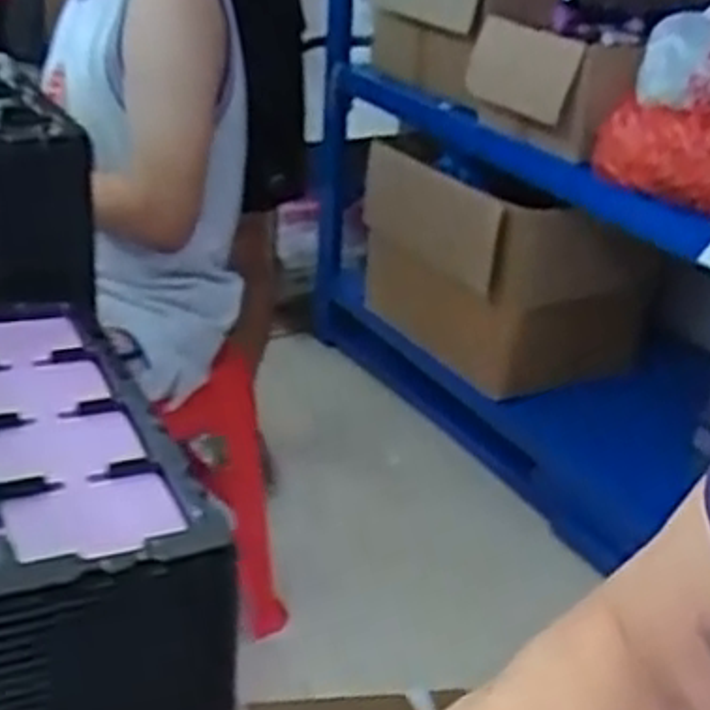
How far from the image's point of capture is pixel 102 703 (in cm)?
61.9

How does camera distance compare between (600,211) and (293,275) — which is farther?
(293,275)

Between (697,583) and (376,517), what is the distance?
159.8 cm

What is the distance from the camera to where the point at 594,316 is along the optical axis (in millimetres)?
1993

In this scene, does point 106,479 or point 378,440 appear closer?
point 106,479

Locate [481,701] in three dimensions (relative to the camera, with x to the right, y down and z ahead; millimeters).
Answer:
(46, 125, 412)

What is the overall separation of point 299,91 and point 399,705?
166.6cm

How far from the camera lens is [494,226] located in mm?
1989

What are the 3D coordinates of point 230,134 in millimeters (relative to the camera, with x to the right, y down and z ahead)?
(-156, -276, 1418)

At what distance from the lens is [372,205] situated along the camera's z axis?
2.300 metres

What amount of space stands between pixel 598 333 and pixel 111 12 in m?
1.047

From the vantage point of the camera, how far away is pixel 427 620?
74.97 inches

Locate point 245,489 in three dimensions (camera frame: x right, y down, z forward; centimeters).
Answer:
(-19.5, 23.9, 204.0)

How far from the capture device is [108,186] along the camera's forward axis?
4.890 feet

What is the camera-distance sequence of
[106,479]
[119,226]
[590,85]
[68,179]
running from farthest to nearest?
[590,85] > [119,226] > [68,179] > [106,479]

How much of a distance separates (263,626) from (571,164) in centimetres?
89.9

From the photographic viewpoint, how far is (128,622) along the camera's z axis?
60.1cm

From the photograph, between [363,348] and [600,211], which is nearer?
[600,211]

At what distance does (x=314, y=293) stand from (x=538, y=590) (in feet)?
3.663

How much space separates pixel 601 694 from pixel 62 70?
4.124 ft

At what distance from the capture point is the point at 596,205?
1869mm

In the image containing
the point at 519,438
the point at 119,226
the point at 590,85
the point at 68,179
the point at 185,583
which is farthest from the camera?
the point at 519,438

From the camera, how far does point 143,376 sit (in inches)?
59.88
